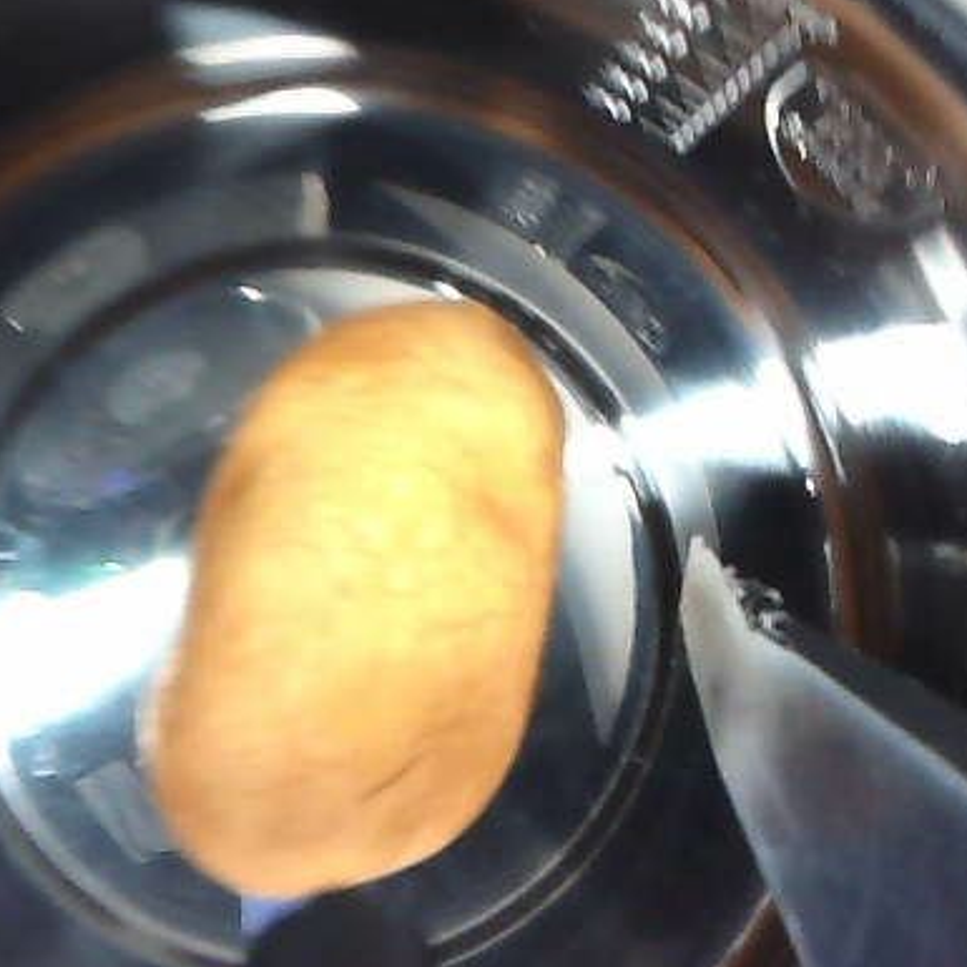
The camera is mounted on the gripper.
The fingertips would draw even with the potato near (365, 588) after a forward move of 0.6 cm.
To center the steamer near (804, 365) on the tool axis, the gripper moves 7.6 cm to the right and 1.1 cm up.
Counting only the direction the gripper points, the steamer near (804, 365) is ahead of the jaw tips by 5.2 cm.
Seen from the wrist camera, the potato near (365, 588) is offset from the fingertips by 0.6 cm to the right.
